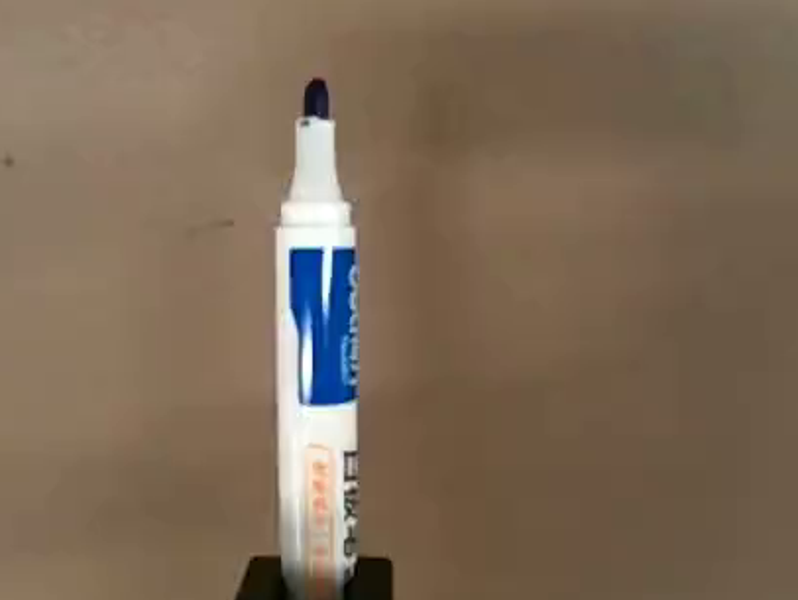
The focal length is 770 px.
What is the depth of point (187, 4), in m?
0.177
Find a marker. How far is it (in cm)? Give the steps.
Location: (317, 351)
Endpoints: (280, 438), (356, 438)
Size in the image = 356 - 280 = 76 px
Real size ~ 1.4 cm
Depth = focal length * real size / size in the image = 770 * 1.4 / 76 = 14.2 cm
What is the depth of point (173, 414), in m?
0.210
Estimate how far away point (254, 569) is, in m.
0.143
